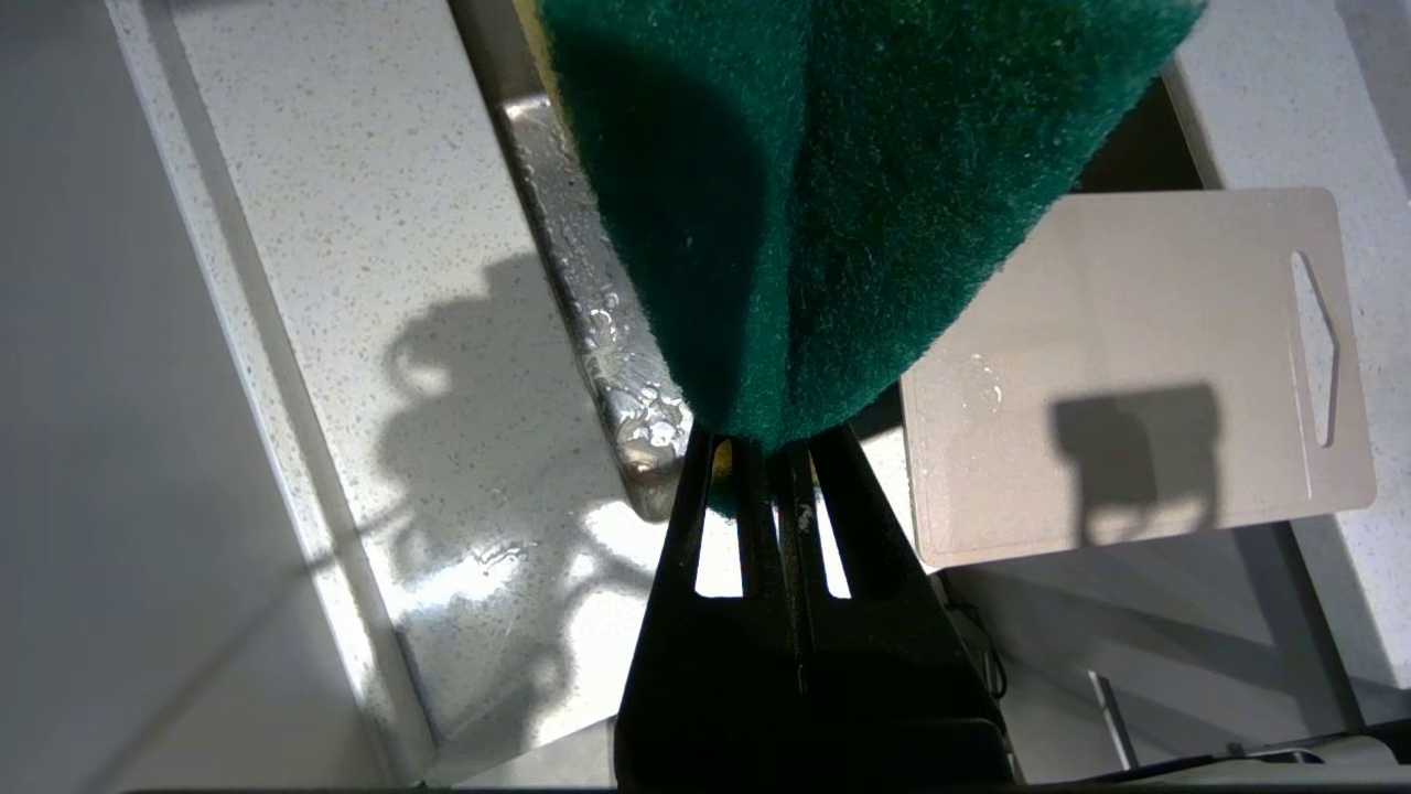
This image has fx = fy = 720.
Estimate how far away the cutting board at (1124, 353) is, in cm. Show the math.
Physical size ~ 21.8 cm
Opposite edges: (1102, 194), (1151, 538)
Size in the image = sqrt((1151 - 1102)**2 + (538 - 194)**2) = 347 px
Distance from the camera = focal length * physical size / size in the image = 720 * 21.8 / 347 = 45.2 cm
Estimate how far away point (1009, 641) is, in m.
1.123
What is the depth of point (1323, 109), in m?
0.499
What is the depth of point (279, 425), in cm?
37.3
